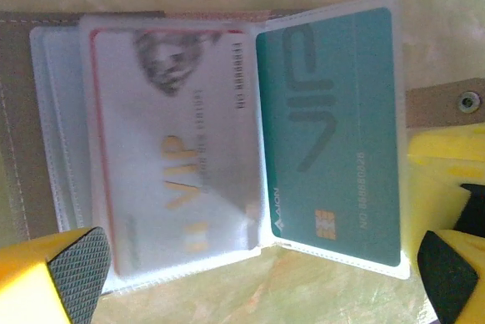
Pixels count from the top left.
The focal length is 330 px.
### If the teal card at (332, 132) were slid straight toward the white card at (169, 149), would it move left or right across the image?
Left.

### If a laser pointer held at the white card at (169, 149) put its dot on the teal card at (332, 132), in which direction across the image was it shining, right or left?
Right.

